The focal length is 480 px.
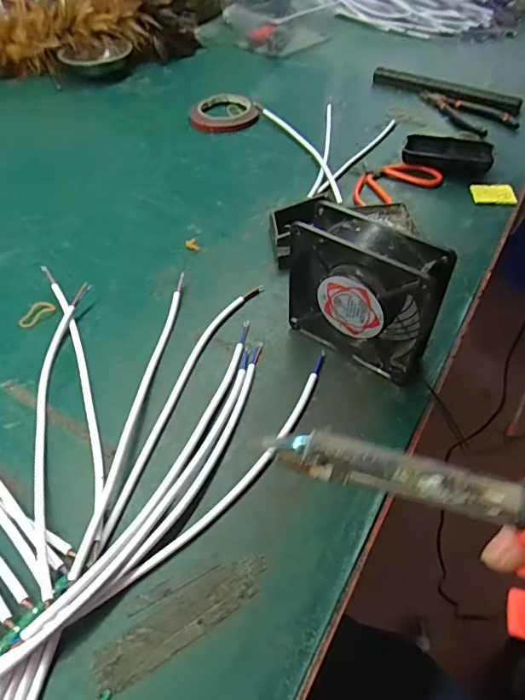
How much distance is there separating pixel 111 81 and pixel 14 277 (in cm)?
54.5

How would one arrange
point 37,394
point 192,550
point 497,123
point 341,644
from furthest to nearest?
point 497,123
point 341,644
point 37,394
point 192,550

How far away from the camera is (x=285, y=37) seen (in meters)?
0.953

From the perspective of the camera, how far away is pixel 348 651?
0.455 metres

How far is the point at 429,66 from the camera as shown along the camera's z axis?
0.873m

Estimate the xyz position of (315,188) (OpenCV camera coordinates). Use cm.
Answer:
(6.7, -20.3, 60.4)

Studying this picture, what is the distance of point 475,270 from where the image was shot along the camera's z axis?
50.5 centimetres

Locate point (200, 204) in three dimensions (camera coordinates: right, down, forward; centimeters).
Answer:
(-7.7, -18.1, 59.9)

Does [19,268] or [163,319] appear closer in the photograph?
[163,319]

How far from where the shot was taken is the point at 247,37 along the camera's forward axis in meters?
0.951

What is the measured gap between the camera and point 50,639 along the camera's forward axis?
0.292 m

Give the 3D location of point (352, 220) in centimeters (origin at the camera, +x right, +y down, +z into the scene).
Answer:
(7.1, -10.3, 37.9)

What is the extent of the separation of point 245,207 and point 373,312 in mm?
286

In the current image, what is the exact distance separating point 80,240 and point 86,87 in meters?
0.472

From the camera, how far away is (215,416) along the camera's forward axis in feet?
1.292

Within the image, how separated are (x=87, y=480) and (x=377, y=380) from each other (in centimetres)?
25.0

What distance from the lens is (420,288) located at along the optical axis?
33.5cm

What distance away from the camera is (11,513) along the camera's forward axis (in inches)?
13.31

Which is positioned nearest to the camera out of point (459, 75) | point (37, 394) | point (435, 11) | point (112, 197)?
point (37, 394)

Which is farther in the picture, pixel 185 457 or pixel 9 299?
pixel 9 299

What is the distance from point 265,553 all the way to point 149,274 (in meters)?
0.315

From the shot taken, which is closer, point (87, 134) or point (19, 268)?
point (19, 268)

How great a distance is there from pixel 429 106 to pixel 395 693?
2.579 ft
